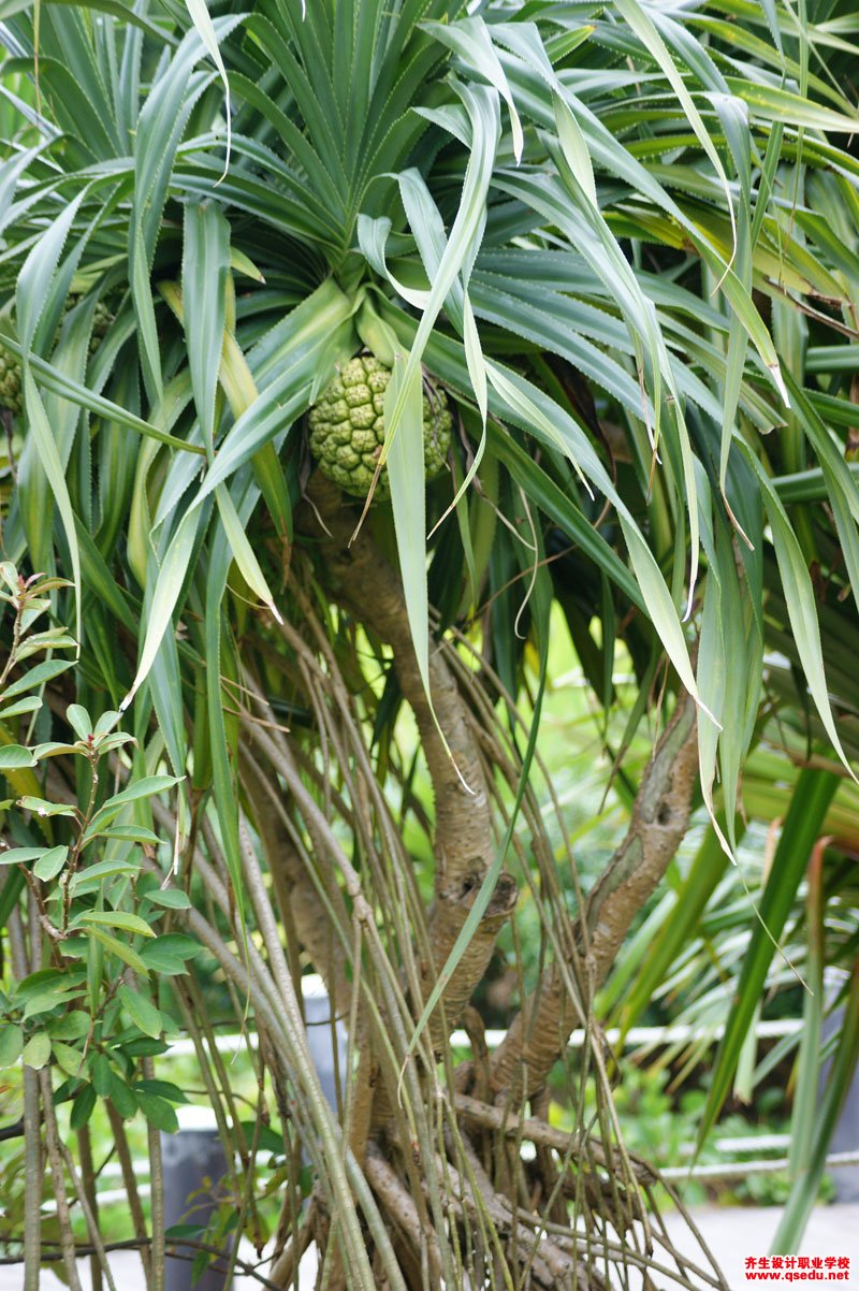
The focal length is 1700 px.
Query: What depth would a depth sensor at the camera report for pixel (719, 631)? Round it.
Result: Close to 2.1 m.
Query: Depth estimate for the pineapple-like fruit located at (365, 428), please. Round it.
Result: Roughly 2.1 m from the viewpoint.
Query: Who's closer to the camera, pixel (346, 19) or pixel (661, 812)?
Result: Should be pixel (346, 19).
Query: How far away from the viewer does pixel (577, 338) sit? Round it.
Result: Depth: 2.1 m.
Query: What is the true 3D distance from the pineapple-like fruit located at (365, 428) to pixel (719, 631)? Round it.
Result: It's about 0.5 m.
Query: I want to know how far pixel (577, 338) is from pixel (346, 19). Round it.
Result: About 0.5 m.
